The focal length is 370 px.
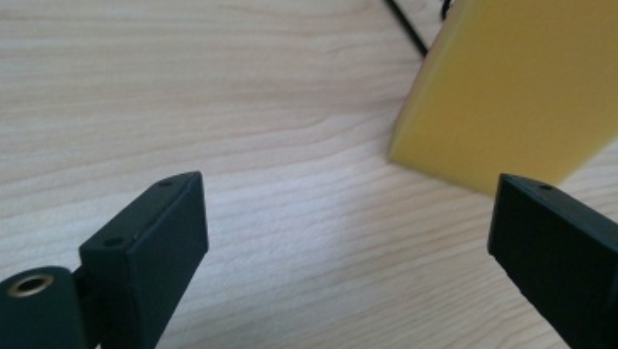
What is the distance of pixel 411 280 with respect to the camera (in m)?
0.14

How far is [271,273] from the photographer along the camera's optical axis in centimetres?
13.3

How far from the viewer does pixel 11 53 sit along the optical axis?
0.555 ft

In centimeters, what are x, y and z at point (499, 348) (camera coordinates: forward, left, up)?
(13.2, -6.9, -6.3)

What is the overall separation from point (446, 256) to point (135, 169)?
130 millimetres

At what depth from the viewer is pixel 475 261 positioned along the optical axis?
0.490 feet

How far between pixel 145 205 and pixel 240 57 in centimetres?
13.6

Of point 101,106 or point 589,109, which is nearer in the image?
point 589,109

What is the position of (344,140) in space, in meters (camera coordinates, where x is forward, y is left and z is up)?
(0.173, -0.017, 0.016)

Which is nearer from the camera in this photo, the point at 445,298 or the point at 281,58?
the point at 445,298

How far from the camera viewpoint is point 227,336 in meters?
0.12

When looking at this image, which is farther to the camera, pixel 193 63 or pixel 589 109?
pixel 193 63

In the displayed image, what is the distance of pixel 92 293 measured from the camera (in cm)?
6.3

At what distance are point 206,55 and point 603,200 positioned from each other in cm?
21.1

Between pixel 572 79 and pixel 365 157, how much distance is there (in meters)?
0.08

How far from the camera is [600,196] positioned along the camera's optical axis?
0.18m

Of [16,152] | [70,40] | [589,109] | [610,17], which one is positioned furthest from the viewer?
[70,40]

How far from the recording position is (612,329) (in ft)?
0.21

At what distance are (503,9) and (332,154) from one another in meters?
0.09

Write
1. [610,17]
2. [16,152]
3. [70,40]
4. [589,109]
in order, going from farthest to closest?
[70,40]
[16,152]
[589,109]
[610,17]

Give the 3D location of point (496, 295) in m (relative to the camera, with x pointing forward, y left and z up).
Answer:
(0.142, -0.073, -0.047)

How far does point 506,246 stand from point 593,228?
0.89 inches

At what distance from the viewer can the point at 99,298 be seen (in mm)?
63
